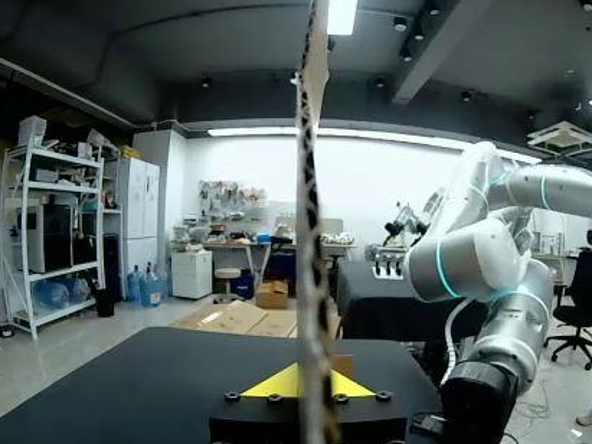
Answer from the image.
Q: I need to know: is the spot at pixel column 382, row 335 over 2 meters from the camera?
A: No.
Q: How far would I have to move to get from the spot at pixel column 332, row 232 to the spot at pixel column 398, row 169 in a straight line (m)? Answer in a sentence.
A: I'd say 1.59 meters.
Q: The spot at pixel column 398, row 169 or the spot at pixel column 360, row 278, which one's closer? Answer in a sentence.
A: That would be the spot at pixel column 360, row 278.
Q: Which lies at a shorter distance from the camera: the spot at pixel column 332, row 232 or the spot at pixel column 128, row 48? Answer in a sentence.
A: I'd say the spot at pixel column 128, row 48.
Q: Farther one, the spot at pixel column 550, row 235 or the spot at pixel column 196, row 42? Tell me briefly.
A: The spot at pixel column 550, row 235.
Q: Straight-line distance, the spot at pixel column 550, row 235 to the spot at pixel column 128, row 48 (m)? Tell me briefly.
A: Around 8.03 meters, point to point.
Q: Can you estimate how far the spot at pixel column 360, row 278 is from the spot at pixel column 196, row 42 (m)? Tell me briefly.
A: Straight line: 3.59 meters.
